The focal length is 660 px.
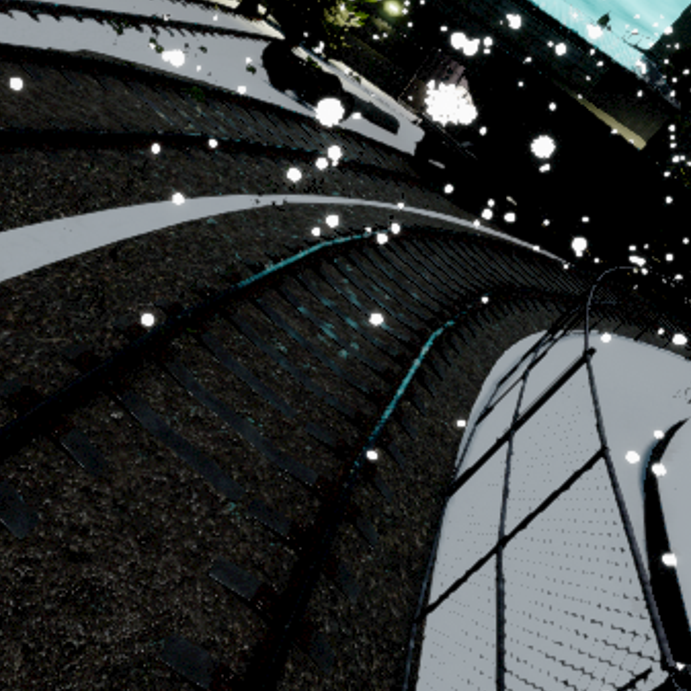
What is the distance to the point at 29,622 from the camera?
135 inches

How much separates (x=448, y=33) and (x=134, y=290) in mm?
33184

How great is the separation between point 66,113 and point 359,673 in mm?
7570

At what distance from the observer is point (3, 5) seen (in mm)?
9607

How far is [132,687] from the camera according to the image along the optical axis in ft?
11.6

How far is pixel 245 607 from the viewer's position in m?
4.35

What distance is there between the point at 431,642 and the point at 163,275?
4.19m

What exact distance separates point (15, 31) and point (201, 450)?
26.9ft

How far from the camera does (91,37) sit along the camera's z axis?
461 inches

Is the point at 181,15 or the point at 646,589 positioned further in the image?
the point at 181,15

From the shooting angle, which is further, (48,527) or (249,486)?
(249,486)

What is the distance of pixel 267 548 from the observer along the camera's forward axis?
485cm

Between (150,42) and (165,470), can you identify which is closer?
(165,470)

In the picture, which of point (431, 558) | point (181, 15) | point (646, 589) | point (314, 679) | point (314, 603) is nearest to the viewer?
point (646, 589)

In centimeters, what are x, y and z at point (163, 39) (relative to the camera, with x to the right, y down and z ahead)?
(-452, -756, 1512)

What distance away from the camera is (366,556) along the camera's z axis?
5.49m

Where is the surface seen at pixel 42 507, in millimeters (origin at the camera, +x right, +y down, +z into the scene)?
(-1847, 964, 3925)

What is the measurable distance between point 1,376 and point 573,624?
570 centimetres

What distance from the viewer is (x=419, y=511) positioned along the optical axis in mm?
6569

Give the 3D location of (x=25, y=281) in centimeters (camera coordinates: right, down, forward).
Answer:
(-282, -57, 548)

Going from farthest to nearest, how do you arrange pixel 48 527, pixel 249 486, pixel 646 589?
pixel 249 486
pixel 48 527
pixel 646 589

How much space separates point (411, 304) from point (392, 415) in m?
3.77

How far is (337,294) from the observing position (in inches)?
365
